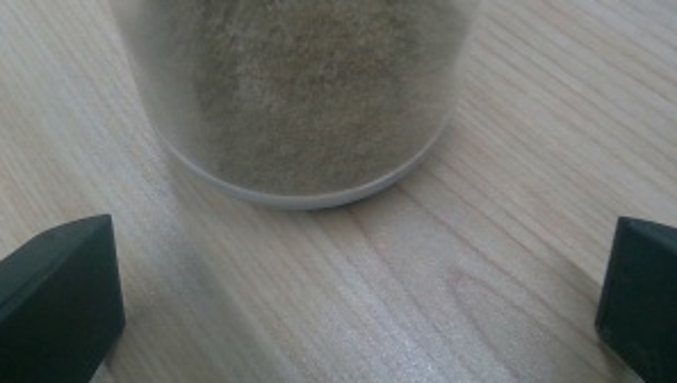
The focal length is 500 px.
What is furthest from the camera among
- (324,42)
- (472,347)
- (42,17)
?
(42,17)

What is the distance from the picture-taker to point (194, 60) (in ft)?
0.269

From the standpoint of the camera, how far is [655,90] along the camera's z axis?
130 mm

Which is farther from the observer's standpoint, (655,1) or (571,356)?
(655,1)

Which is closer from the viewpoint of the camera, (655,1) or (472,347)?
(472,347)

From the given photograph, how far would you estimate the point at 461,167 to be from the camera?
117 millimetres

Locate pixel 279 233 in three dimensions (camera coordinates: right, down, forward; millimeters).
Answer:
(-13, 9, 108)

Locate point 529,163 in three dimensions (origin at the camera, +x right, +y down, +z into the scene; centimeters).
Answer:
(4.5, -0.7, 11.8)

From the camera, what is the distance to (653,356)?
7.6cm

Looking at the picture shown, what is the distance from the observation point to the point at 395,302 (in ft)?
0.335

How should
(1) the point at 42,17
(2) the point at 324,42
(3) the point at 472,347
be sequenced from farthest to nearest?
(1) the point at 42,17 > (3) the point at 472,347 > (2) the point at 324,42

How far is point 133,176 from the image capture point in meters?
0.113

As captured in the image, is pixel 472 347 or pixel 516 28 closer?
pixel 472 347

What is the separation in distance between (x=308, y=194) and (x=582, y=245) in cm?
6.0

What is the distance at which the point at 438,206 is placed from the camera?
0.369 feet

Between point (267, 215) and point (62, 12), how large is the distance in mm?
87

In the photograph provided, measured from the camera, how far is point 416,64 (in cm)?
8.9

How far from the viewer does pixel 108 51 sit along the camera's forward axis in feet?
0.427

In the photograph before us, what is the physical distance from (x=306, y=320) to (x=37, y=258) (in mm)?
51

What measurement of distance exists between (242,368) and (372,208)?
4.4cm

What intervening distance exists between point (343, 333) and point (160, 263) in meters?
0.041

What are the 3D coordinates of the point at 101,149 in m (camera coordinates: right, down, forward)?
(-0.057, -0.010, 0.116)

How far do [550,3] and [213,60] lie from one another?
106mm
